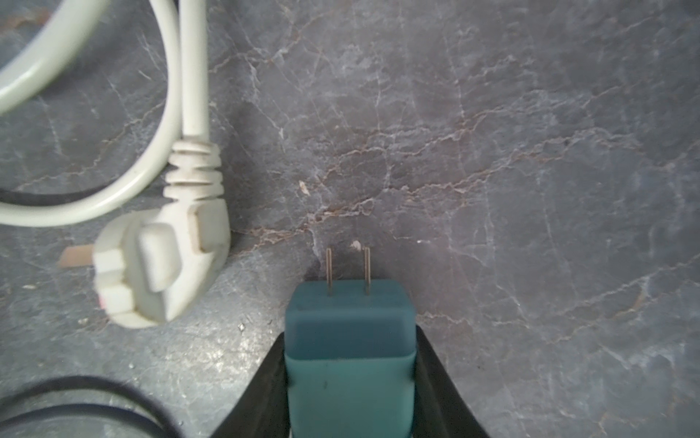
How much more distant from the viewpoint is point (x=574, y=364) than point (x=195, y=79)?
By about 30 mm.
How far is the teal charger at (x=349, y=315) from me, looking through this camera?
I'd estimate 75 mm.
If you measured from the camera, how much farther would point (x=575, y=54) be than point (x=313, y=380)?
23 mm.
